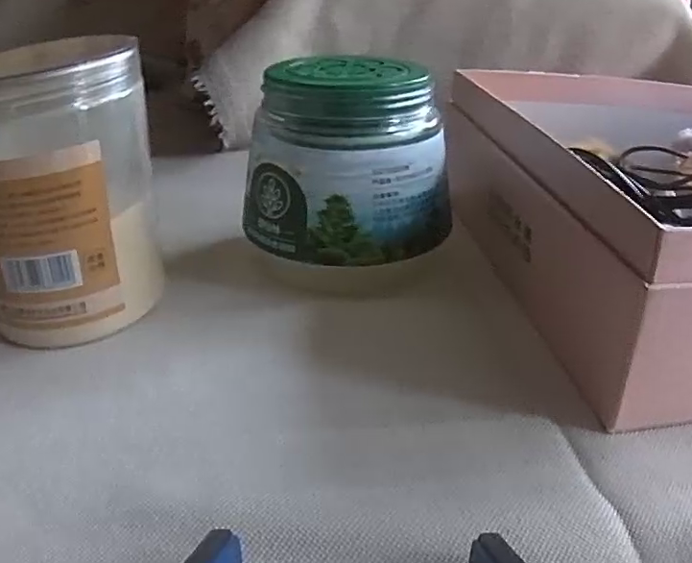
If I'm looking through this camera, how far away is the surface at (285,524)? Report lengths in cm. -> 17.4
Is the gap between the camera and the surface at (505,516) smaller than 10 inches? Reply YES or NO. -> YES
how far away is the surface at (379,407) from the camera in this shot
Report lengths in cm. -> 21.8
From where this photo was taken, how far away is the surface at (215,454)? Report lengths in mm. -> 198
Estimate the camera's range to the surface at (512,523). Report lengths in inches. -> 6.9
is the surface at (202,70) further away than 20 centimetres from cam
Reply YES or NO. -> YES
